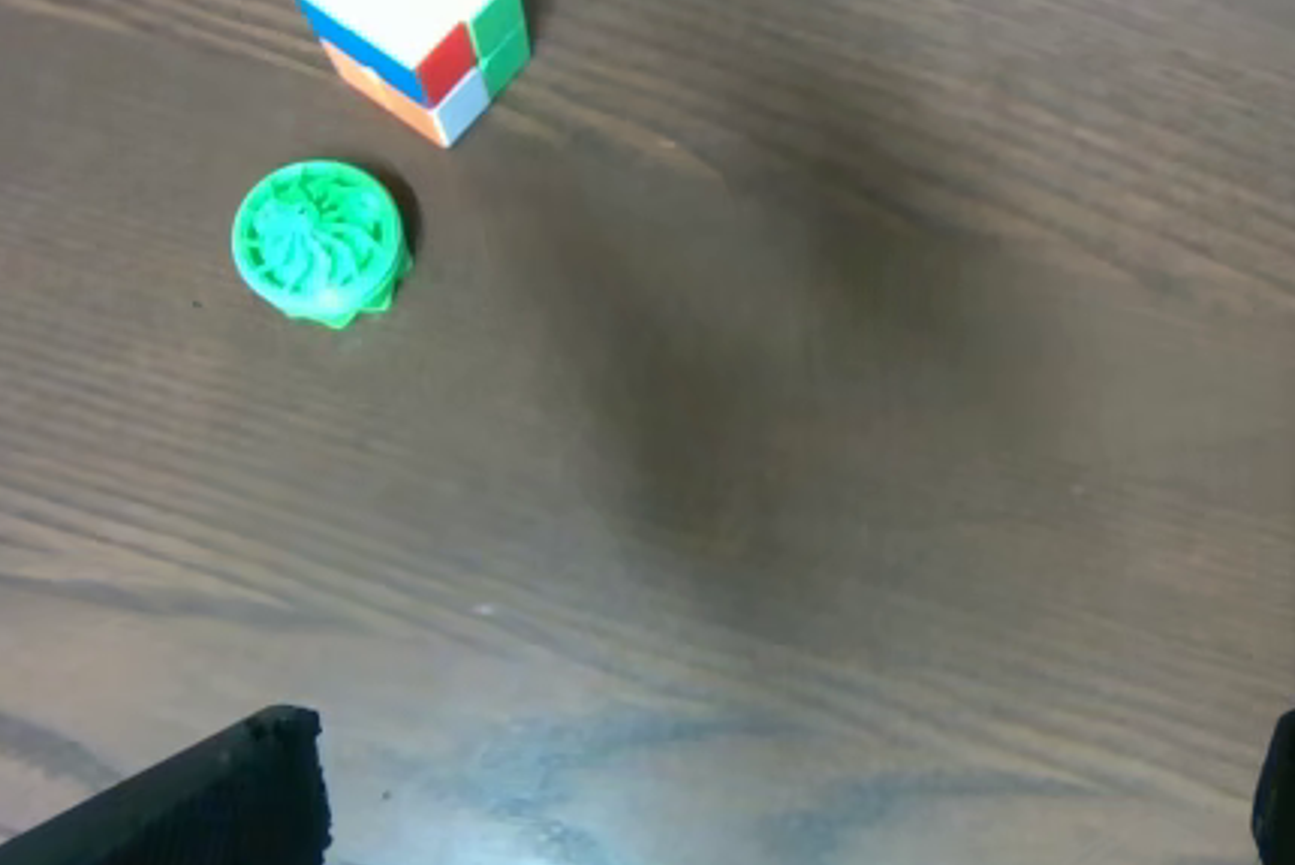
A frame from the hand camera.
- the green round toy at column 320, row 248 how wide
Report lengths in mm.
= 55
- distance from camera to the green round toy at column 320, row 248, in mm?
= 312
